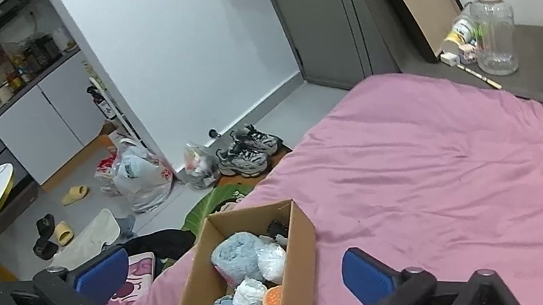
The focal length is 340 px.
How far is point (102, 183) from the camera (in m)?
1.78
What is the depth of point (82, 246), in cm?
160.7
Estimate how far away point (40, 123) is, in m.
2.20
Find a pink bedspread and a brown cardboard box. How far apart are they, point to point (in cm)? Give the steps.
Pink bedspread: pixel (444, 177), depth ~ 46.7 cm
Brown cardboard box: pixel (206, 284), depth ~ 48.9 cm
Gap in the image plane ~ 41.7 cm
Depth gap = 48.9 - 46.7 = 2.2 cm
Straight-line distance = sqrt(gap in the image plane**2 + depth gap**2) = sqrt(41.7**2 + 2.2**2) = 41.8 cm
